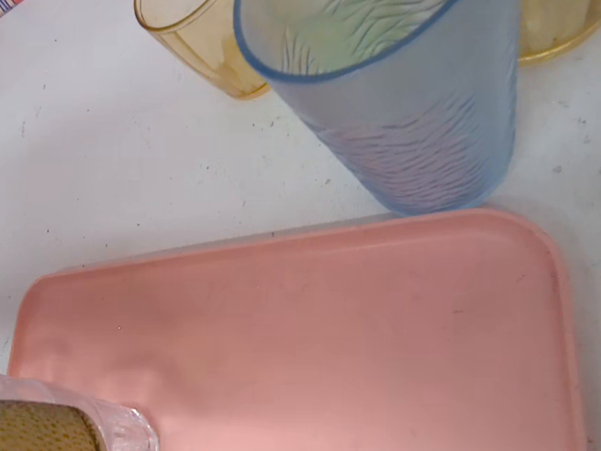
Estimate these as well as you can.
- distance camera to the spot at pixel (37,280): 40 cm
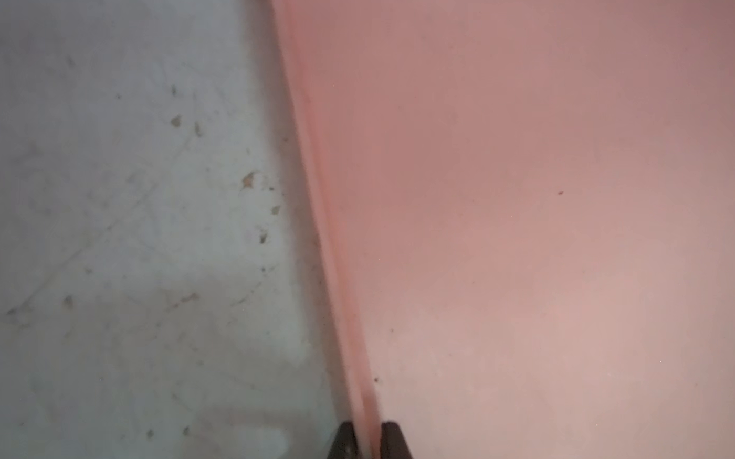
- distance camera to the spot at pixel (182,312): 8 cm
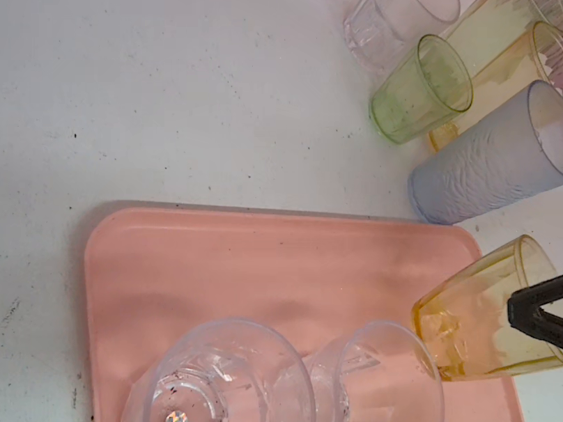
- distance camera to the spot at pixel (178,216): 32 cm
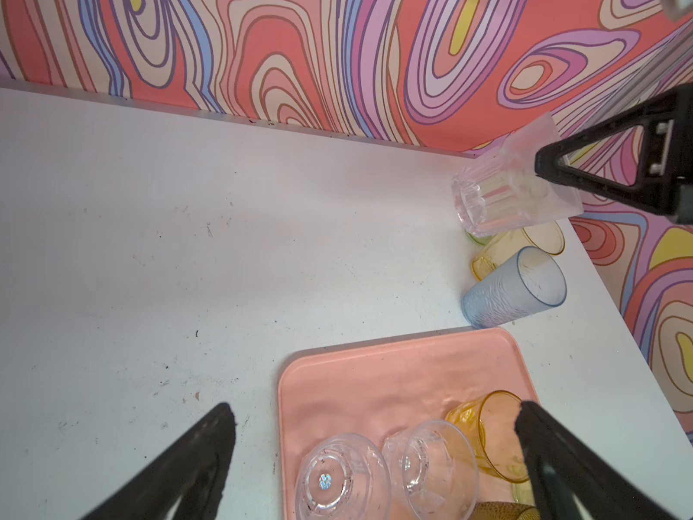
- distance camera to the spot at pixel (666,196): 15 cm
